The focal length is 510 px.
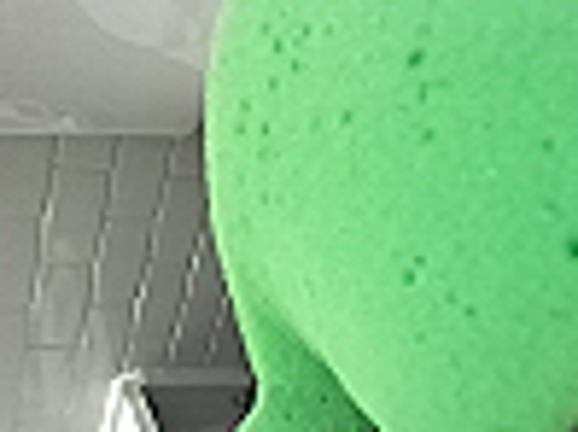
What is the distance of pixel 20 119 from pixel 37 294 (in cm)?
33.6

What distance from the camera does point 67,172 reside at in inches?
29.45

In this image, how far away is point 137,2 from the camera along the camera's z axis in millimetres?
555

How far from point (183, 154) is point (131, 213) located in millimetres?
121

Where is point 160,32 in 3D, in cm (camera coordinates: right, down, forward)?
(-14.1, -20.5, 57.8)

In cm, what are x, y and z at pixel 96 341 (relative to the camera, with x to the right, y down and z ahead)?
(-31.6, 20.7, 88.6)

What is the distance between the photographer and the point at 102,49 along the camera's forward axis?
0.56 meters

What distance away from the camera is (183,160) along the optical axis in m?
0.83

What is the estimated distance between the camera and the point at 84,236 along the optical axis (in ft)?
2.63

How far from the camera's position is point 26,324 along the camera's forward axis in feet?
2.67

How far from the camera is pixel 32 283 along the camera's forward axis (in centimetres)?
79.1

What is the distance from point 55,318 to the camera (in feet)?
2.73

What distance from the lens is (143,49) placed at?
57.9 cm

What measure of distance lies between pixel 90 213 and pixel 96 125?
0.753 feet

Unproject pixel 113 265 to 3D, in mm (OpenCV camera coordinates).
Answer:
(-275, 78, 845)

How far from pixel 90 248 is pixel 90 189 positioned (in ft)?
0.31
